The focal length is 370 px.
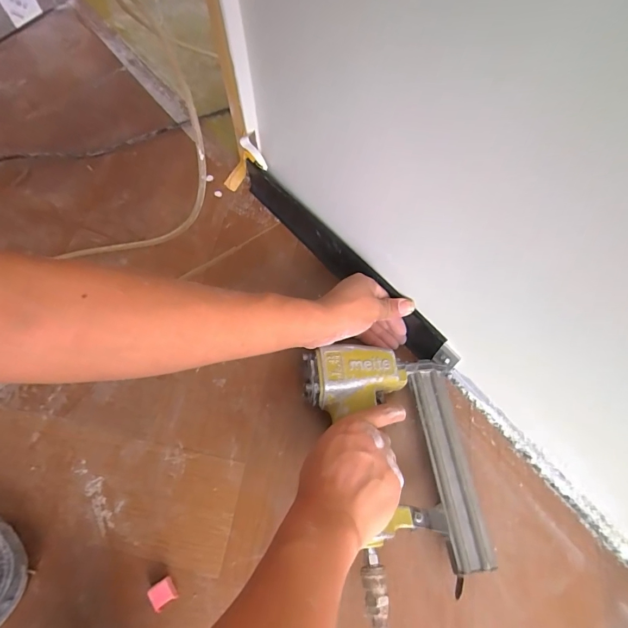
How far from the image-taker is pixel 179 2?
2.910 feet

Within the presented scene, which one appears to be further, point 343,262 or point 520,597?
point 343,262

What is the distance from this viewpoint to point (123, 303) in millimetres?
282

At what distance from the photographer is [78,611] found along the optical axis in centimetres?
36.2

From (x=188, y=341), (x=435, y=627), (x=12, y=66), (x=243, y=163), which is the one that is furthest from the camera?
(x=12, y=66)

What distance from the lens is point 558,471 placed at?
40.8cm

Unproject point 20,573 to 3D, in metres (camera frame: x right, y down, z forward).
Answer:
(-0.281, 0.249, 0.360)

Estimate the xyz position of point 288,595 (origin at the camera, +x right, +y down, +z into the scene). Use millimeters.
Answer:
(-16, 176, 234)

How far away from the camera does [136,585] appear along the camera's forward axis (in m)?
0.372

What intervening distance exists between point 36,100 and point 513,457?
1.014 m

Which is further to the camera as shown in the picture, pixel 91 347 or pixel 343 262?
pixel 343 262

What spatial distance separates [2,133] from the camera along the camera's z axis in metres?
0.680

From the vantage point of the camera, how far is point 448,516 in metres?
0.368

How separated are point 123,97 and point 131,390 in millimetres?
606

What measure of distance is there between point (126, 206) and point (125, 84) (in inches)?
13.12

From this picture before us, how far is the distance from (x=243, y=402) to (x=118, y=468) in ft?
0.508

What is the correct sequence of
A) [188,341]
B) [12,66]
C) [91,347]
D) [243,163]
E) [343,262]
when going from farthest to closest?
[12,66] > [243,163] > [343,262] > [188,341] > [91,347]

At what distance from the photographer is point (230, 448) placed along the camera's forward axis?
431 millimetres

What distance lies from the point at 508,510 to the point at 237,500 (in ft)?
0.951

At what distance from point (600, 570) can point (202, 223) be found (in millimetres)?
648

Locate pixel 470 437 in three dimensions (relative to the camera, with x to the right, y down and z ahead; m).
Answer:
(0.180, 0.142, 0.431)

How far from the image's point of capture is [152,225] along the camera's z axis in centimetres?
58.9

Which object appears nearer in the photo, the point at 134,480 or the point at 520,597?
the point at 520,597
